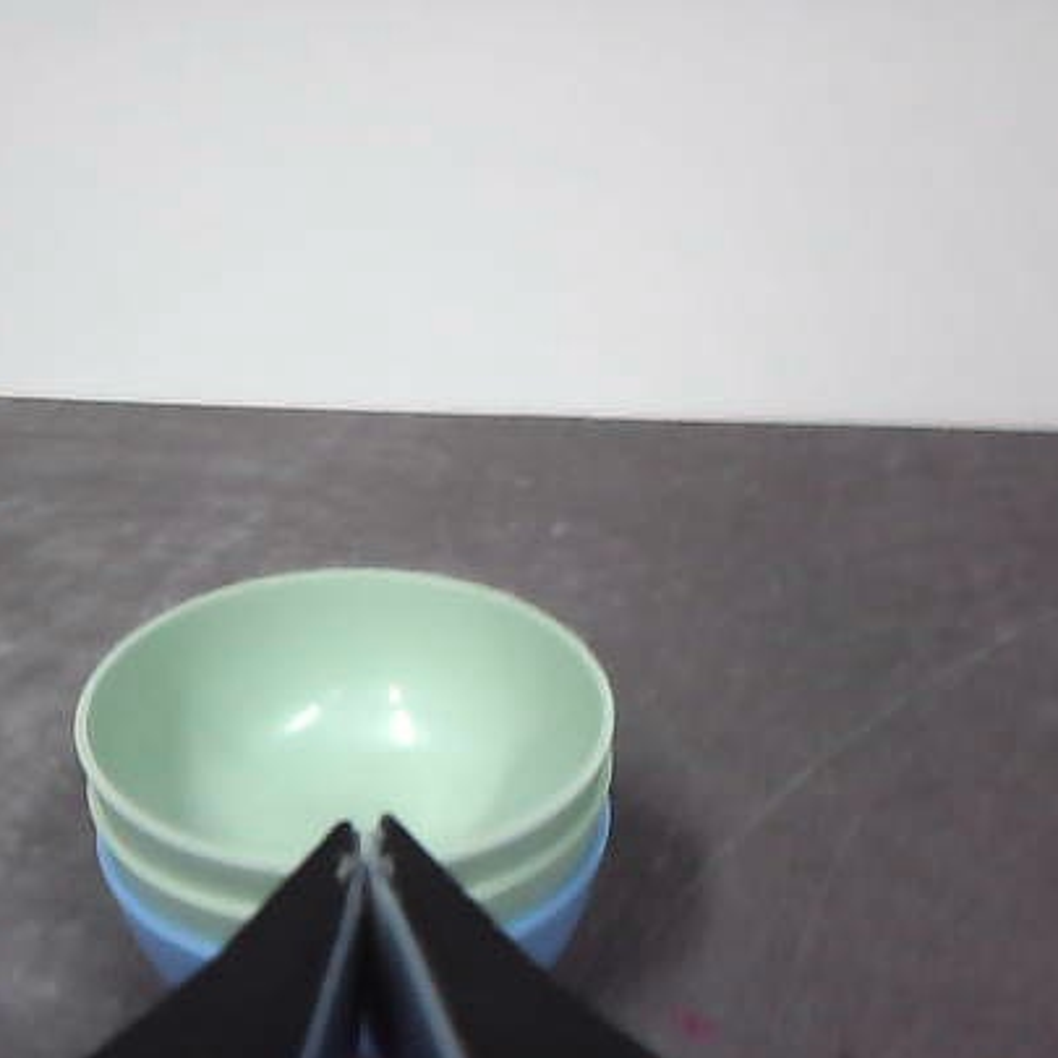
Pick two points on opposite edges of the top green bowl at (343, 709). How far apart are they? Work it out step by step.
Actual size ≈ 12.9 cm
Opposite edges: (77, 748), (612, 715)
Size in the image = √((612 - 77)² + (748 - 715)²) = 536 px
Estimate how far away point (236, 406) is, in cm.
82.9
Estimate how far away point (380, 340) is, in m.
0.783
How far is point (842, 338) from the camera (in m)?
0.713
